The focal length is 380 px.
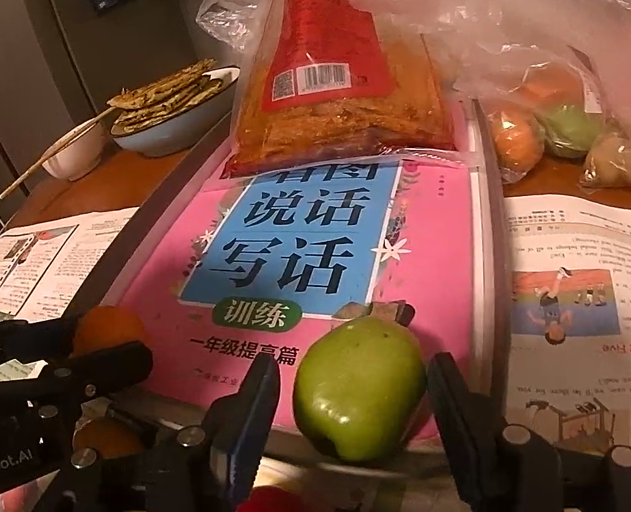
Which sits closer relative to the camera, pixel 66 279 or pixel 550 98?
pixel 550 98

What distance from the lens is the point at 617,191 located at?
7.75 inches

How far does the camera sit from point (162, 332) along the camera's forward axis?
199mm

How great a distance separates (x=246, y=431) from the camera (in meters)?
0.078

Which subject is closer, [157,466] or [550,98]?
[157,466]

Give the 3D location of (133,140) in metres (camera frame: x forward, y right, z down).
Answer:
(0.385, -0.212, -0.132)

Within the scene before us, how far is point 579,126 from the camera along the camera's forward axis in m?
0.204

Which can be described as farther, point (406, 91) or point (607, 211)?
point (406, 91)

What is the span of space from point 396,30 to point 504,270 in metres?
0.220

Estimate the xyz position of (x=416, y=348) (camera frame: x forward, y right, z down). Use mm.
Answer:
(120, 33, 31)

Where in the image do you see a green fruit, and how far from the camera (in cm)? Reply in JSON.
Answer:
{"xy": [361, 386], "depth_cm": 10.8}

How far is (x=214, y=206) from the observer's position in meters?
0.279

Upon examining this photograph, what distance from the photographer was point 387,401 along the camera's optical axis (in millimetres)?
105

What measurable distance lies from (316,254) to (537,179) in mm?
160

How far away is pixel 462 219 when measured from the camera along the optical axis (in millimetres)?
203

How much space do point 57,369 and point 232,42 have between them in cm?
40.8

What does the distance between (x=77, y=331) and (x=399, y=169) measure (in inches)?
8.87

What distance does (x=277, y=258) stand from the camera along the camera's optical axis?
0.713 feet
